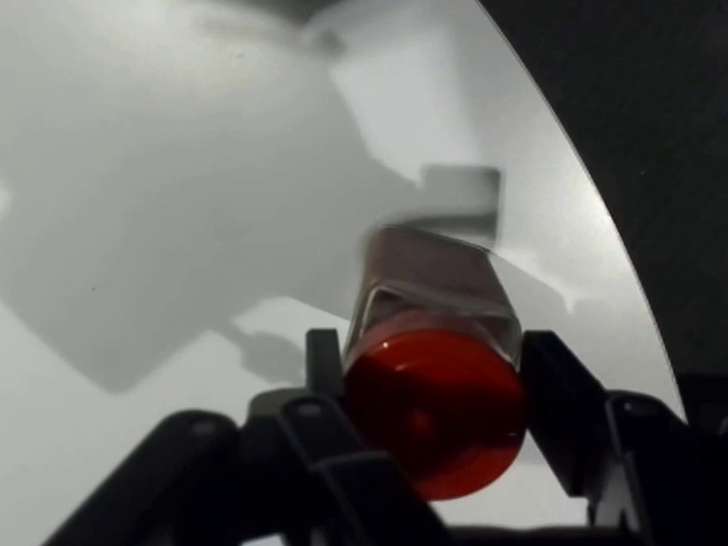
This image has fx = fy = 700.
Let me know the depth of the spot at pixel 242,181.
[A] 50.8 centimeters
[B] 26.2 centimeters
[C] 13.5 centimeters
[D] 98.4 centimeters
[B] 26.2 centimeters
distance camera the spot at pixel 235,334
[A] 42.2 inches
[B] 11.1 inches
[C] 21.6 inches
[B] 11.1 inches
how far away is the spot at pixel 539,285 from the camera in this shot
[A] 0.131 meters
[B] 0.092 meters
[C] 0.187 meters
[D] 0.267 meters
[D] 0.267 meters
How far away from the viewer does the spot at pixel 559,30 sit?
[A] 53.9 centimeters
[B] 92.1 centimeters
[B] 92.1 centimeters
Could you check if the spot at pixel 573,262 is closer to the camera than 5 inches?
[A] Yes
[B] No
[B] No
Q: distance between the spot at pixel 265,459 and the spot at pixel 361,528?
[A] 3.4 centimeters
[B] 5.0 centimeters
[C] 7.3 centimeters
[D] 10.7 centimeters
[A] 3.4 centimeters
